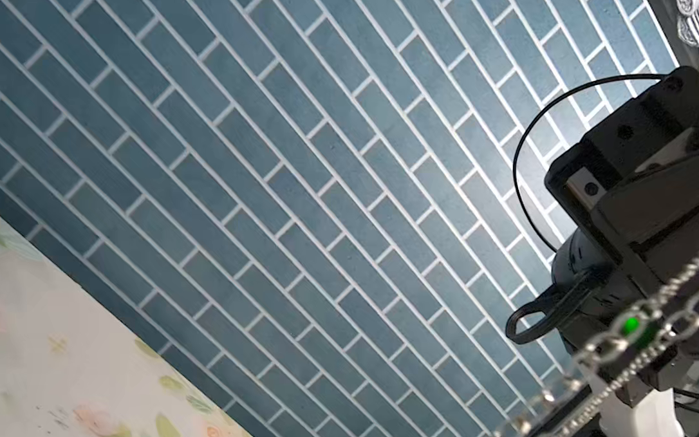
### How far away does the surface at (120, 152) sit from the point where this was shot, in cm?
59.7 centimeters

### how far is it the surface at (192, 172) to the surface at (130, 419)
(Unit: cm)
29.6 centimeters

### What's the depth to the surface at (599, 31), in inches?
25.4 inches

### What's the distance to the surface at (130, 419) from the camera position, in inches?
17.9 inches

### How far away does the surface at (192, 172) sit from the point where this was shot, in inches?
23.9 inches

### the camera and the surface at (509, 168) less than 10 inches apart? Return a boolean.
false

